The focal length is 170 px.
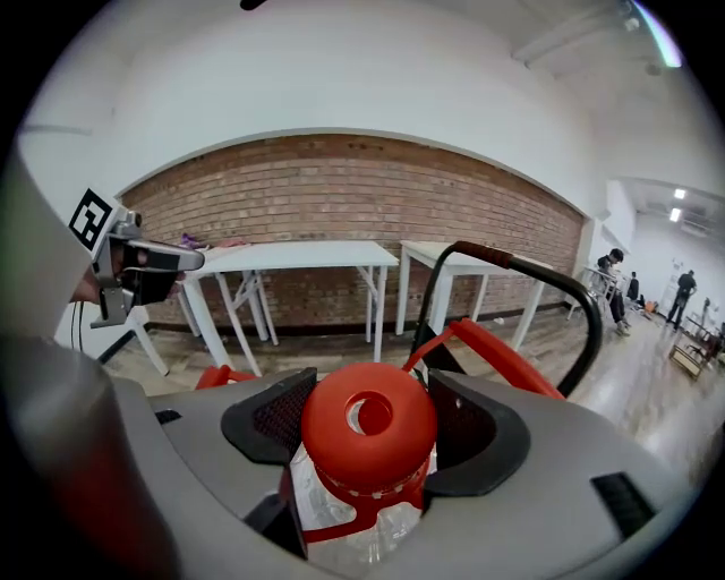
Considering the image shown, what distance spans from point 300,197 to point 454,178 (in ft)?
3.537

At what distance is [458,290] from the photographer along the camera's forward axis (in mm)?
1391

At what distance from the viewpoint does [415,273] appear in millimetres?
1278

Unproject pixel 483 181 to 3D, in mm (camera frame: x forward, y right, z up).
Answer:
(1062, 884, 842)

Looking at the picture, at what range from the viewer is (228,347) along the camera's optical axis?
112.4cm

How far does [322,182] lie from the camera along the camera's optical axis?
3.120 ft

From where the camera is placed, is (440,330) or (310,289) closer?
(440,330)

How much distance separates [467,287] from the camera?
1.392 m

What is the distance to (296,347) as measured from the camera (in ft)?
3.974

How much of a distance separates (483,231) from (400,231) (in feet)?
2.392

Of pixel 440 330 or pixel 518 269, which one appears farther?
pixel 440 330

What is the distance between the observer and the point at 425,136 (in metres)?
0.795

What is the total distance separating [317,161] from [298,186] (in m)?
0.198

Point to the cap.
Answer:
(368, 425)

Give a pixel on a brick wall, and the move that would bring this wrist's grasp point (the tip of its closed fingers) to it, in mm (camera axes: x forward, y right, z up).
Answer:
(341,194), offset (890, -173, 658)

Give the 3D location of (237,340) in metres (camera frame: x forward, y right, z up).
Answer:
(1.208, -1.127, -0.434)

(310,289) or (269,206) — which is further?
(310,289)

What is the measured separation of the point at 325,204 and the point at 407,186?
551 mm

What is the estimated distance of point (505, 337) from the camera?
131.3 cm
